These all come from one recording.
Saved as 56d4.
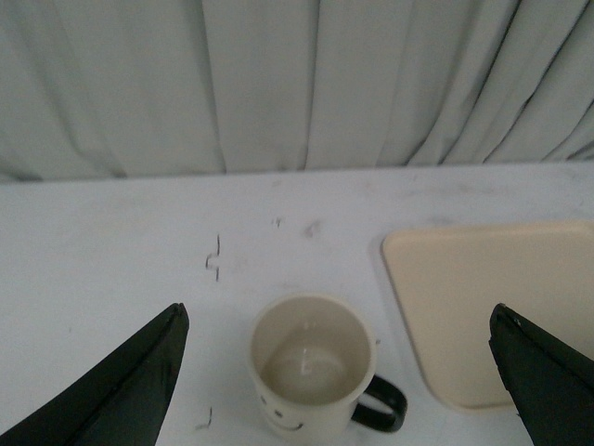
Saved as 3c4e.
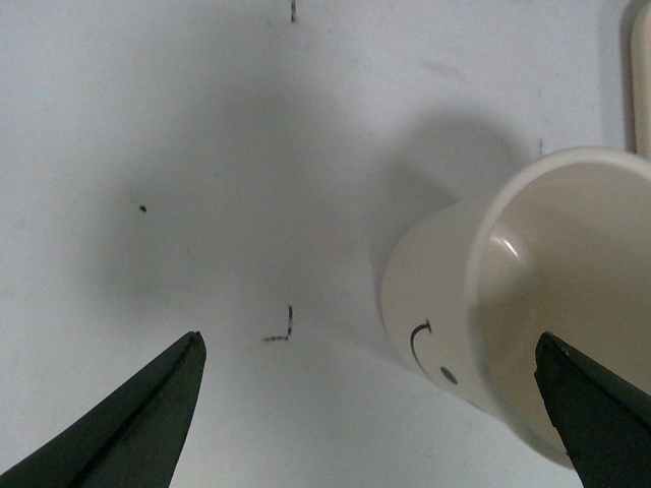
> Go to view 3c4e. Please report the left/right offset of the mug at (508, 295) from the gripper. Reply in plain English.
The lateral shift required before the jaws line up with the mug at (508, 295) is 8.5 centimetres to the right.
